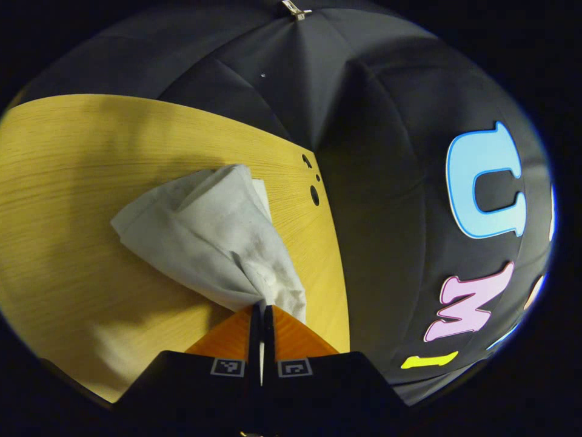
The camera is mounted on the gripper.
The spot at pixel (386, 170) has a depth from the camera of 0.44 m.
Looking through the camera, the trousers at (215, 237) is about 0.14 m away.
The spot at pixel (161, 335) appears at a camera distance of 0.09 m.
